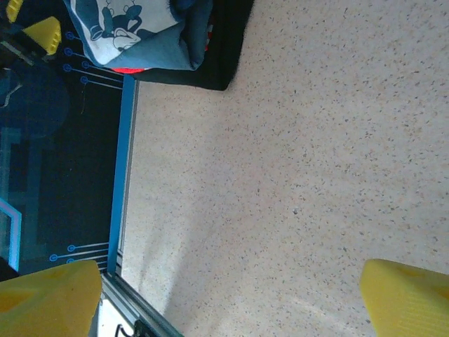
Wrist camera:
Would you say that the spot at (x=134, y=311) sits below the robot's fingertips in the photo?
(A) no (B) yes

B

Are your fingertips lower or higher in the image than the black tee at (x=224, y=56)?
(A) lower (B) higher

A

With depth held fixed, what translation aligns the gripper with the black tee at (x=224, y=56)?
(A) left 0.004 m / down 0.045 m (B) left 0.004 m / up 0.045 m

B

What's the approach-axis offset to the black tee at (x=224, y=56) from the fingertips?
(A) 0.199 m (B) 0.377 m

B

